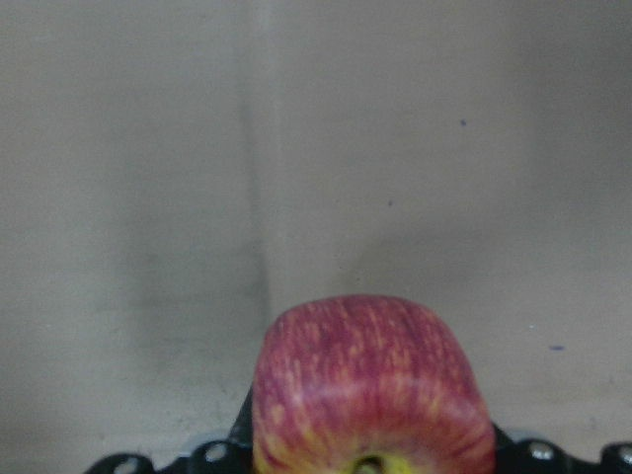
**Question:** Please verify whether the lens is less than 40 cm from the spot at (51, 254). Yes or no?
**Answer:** Yes.

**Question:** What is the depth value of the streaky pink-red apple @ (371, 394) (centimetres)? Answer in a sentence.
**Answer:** The z-distance from the camera to the streaky pink-red apple @ (371, 394) is 10.8 cm.

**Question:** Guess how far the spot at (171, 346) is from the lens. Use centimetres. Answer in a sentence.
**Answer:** From where the picture was taken, the spot at (171, 346) is about 21.4 cm away.

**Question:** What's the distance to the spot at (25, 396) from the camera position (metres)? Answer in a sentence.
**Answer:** The camera sees the spot at (25, 396) at a depth of 0.219 m.

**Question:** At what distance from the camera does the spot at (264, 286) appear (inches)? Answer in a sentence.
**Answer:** The distance between the lens and the spot at (264, 286) is 8.3 in.

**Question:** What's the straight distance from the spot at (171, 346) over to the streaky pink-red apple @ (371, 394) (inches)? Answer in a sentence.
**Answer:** The actual distance between the spot at (171, 346) and the streaky pink-red apple @ (371, 394) is close to 5.3 in.

